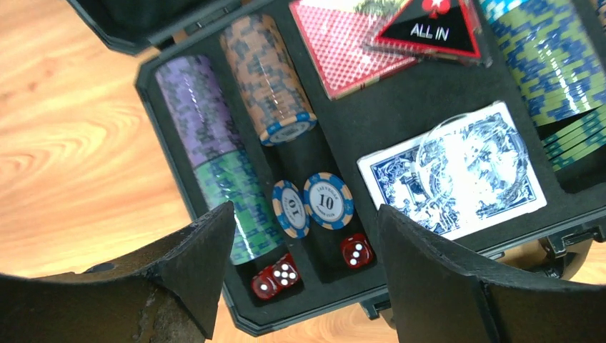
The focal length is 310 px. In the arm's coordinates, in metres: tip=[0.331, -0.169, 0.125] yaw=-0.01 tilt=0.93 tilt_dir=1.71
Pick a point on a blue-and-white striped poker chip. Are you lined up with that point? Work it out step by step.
Blue-and-white striped poker chip: at (286, 201)
Spot straight below the gripper: (321, 203)
Error right in the picture ~ -0.022 m
Error up in the picture ~ 0.001 m
Picture right, in the arm's axes = (cos(yaw), sin(yaw)) = (cos(-0.01), sin(-0.01)) = (1.000, -0.010)
Picture up, in the arm's axes = (-sin(yaw), cos(yaw)) = (0.010, 1.000)
Move = error right * picture right + error up * picture up = -0.022 * (1.000, -0.010) + 0.001 * (0.010, 1.000) = (-0.022, 0.001) m
New position = tip + move = (0.331, -0.169) + (-0.022, 0.001) = (0.309, -0.168) m
Length of the move = sqrt((-0.022)**2 + 0.001**2) = 0.022 m
Lined up (within 0.02 m)? 0.022 >= 0.02, so no
